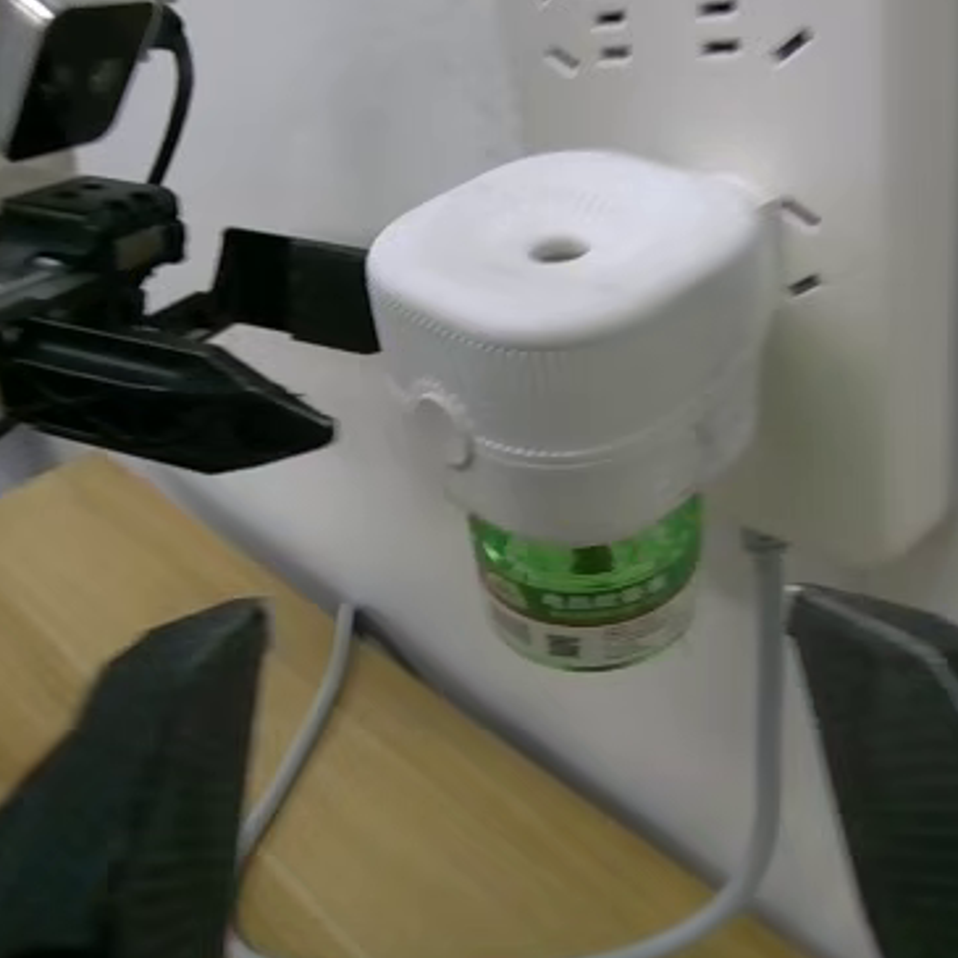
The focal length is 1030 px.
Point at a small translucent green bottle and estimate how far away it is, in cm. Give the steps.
Location: (581, 610)
Edges: (493, 598), (694, 579)
Size in the image = sqrt((694 - 493)**2 + (598 - 579)**2) = 202 px
Actual size ~ 3.8 cm
Distance from the camera = focal length * actual size / size in the image = 1030 * 3.8 / 202 = 19.4 cm
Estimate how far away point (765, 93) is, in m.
0.185
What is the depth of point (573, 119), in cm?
21.3
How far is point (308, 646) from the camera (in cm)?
48.8
